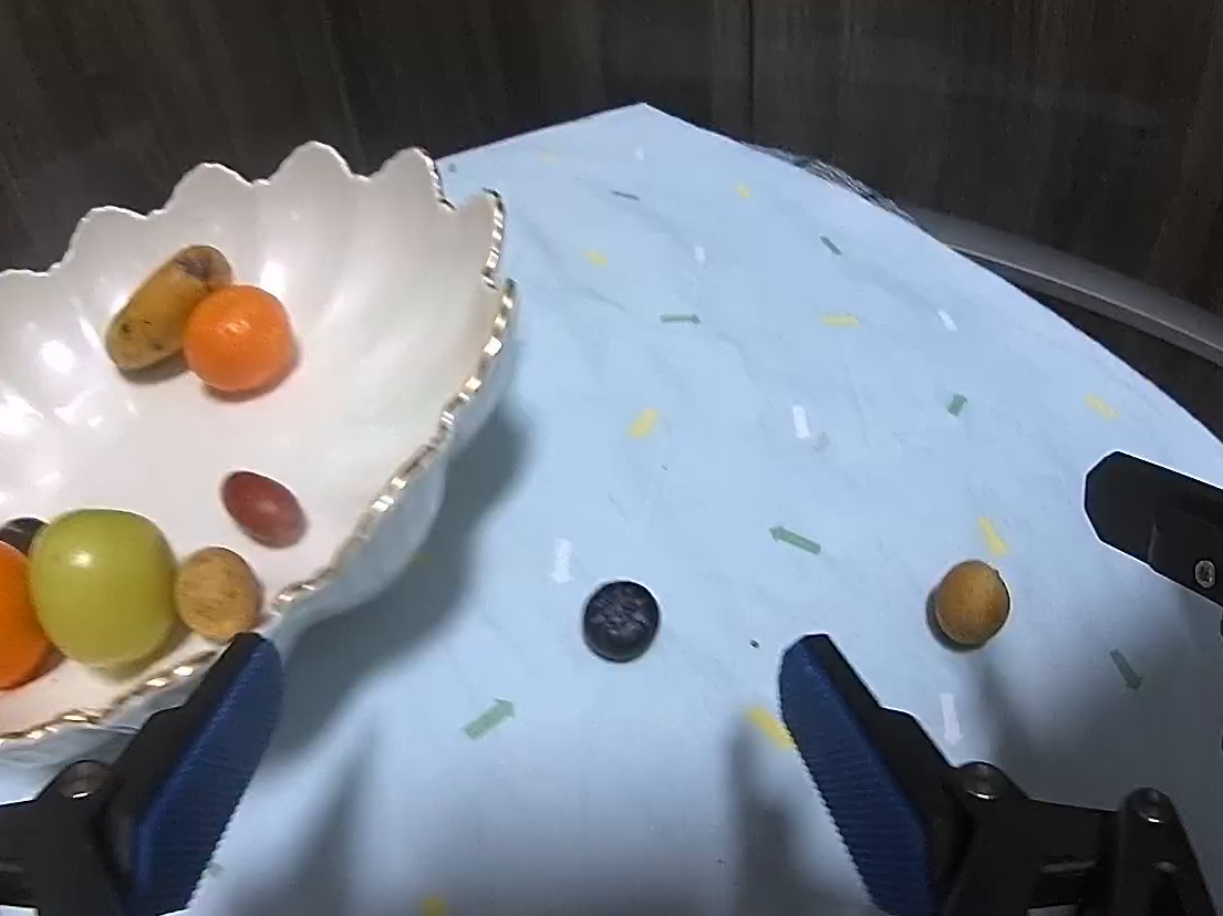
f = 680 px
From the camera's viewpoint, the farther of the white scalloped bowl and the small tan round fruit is the white scalloped bowl.
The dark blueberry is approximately 21 millimetres in width.
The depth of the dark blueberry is 172 millimetres.
